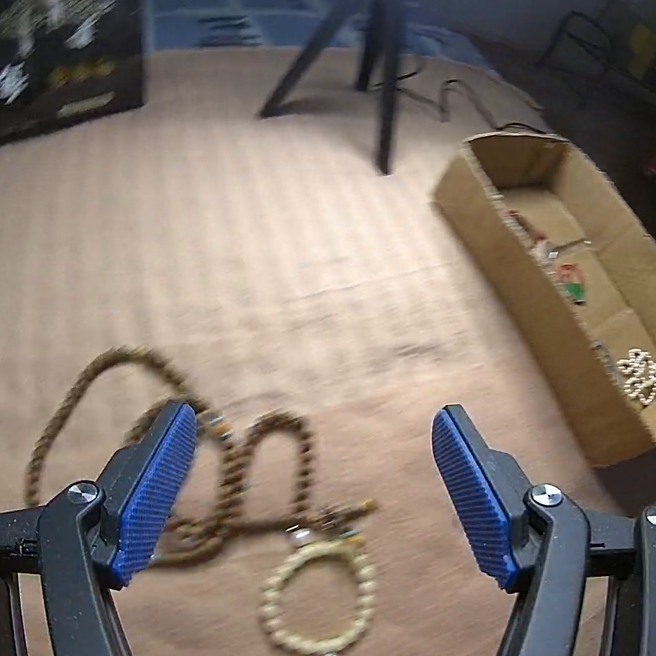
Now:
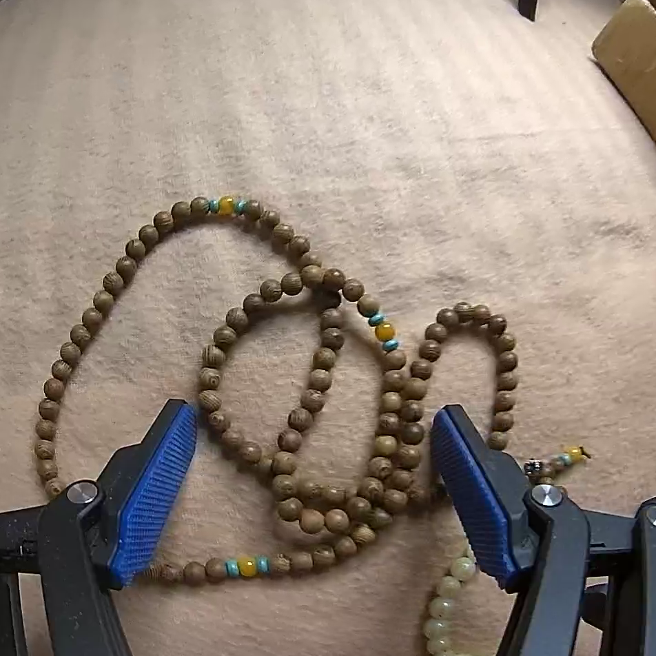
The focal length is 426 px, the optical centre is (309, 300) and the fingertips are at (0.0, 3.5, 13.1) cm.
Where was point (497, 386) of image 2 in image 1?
[301, 460]
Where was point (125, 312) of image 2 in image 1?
[81, 410]
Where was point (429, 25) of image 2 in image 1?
[289, 202]
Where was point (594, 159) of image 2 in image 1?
[404, 298]
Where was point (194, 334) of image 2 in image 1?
[120, 424]
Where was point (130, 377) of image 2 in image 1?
[84, 448]
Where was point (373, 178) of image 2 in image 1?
[229, 332]
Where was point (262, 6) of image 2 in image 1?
[169, 197]
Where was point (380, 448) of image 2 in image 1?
[222, 493]
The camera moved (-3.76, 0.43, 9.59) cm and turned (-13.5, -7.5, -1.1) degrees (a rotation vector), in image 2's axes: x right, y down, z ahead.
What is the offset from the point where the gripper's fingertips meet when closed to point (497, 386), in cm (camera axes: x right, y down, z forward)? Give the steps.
Match in image 1: (301, 460)
Lens distortion: too large to triangulate
Depth ~ 12.5 cm
Right of the camera ~ 6.0 cm
Down from the camera ~ 2.8 cm
From the fingertips = (right, down, depth) - fingertips = (6.0, 2.8, 12.5) - (0.0, 3.5, 13.1) = (6.0, -0.7, -0.6) cm
Would the fingertips close on that exact spot? no
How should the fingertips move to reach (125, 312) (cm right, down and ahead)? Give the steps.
Match in image 1: (81, 410)
Lens distortion: too large to triangulate
Depth ~ 12.3 cm
Right of the camera ~ -5.7 cm
Down from the camera ~ 0.4 cm
From the fingertips = (right, down, depth) - fingertips = (-5.7, 0.4, 12.3) - (0.0, 3.5, 13.1) = (-5.7, -3.1, -0.8) cm
Would the fingertips close on that exact spot? no
